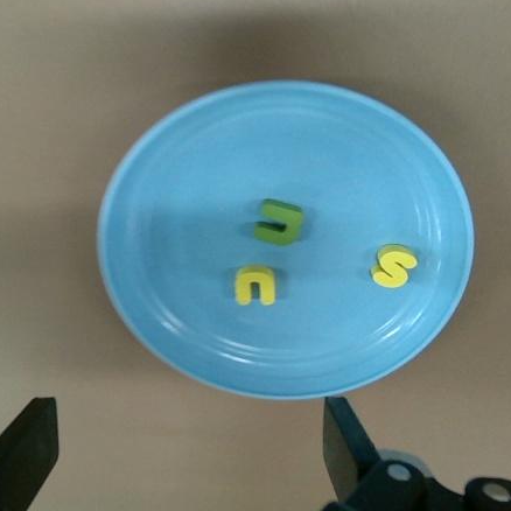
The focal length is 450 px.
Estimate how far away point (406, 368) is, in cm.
29.6
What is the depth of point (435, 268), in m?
0.245
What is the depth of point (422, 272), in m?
0.250
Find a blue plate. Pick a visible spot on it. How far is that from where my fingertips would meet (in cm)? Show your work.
Where the fingertips would meet: at (192, 406), depth ≈ 16.4 cm
Blue plate: at (319, 148), depth ≈ 22.8 cm
Forward = object depth - fingertip depth = 22.8 - 16.4 = 6.4 cm
Right of the fingertips ≈ 6.0 cm
Down from the fingertips ≈ -10.6 cm
Straight-line distance = sqrt(forward^2 + right^2 + down^2) = sqrt(6.4^2 + 6.0^2 + (-10.6)^2) = 13.8 cm
